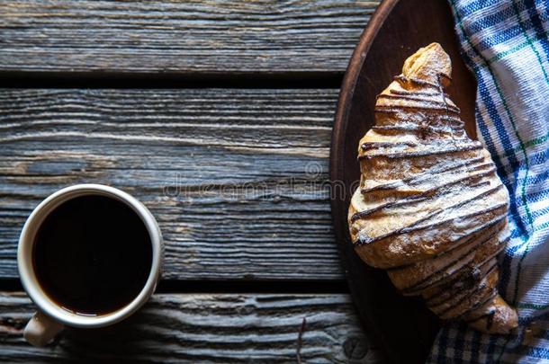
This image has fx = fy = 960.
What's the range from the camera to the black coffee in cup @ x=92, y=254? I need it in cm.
Estimated at 55.3 centimeters.
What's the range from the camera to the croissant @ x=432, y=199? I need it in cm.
Estimated at 52.4 centimeters.
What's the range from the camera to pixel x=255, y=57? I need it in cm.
Estimated at 59.8 centimeters.
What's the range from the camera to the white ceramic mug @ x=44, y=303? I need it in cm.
Estimated at 54.0 centimeters.
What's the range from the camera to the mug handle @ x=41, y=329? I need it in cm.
Estimated at 53.8 centimeters.
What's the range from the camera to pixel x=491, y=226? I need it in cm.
Estimated at 52.9 centimeters.
